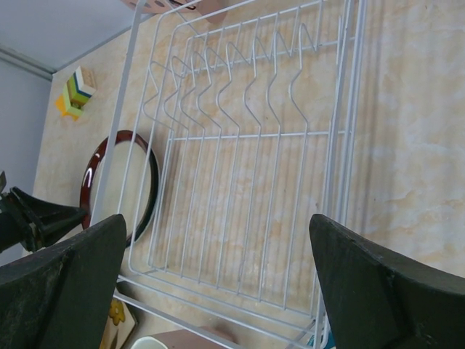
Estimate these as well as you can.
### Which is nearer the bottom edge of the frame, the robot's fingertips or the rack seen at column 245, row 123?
The robot's fingertips are closer to the bottom edge than the rack seen at column 245, row 123.

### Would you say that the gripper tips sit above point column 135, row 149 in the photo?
No.

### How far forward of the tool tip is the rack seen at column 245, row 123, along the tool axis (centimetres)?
25.7 centimetres forward.

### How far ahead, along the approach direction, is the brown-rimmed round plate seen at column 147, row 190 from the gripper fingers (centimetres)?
Something like 24.0 centimetres.

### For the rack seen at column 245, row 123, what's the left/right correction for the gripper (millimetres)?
Looks like 32 millimetres right.

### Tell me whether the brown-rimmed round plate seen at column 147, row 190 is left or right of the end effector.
left

